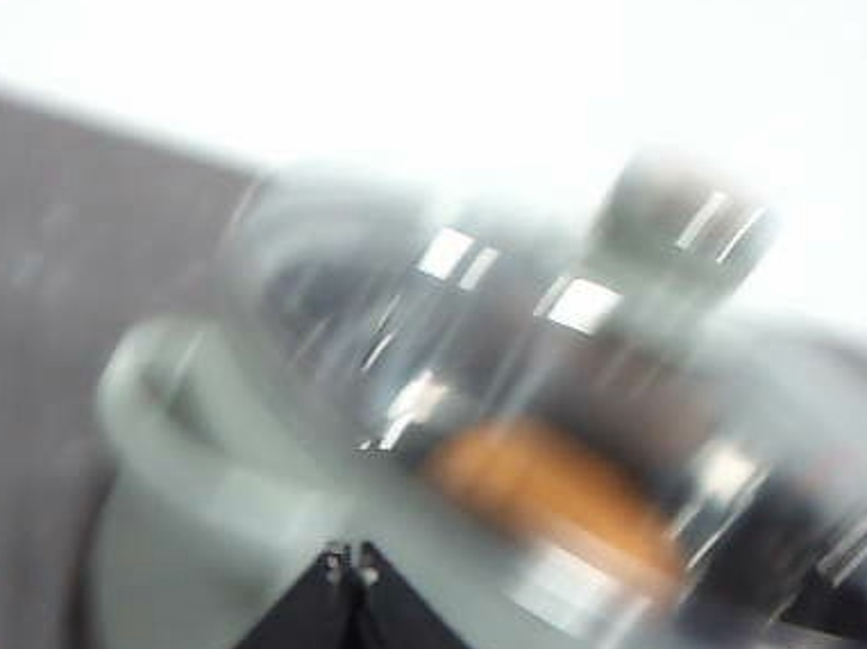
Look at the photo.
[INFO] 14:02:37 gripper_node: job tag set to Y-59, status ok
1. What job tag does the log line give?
Y-59
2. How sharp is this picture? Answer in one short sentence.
It is heavily blurred by motion, with bright highlights streaked across the scene.
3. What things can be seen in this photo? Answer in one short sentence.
A shiny glass-like object with a knob-like top, an orange item, a pale grey-green container and the dark tips of a gripper.
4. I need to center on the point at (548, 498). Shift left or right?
right
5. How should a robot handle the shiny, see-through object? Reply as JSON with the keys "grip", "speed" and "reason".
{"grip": "gentle", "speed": "slow", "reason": "it looks like glass and could break or slip"}
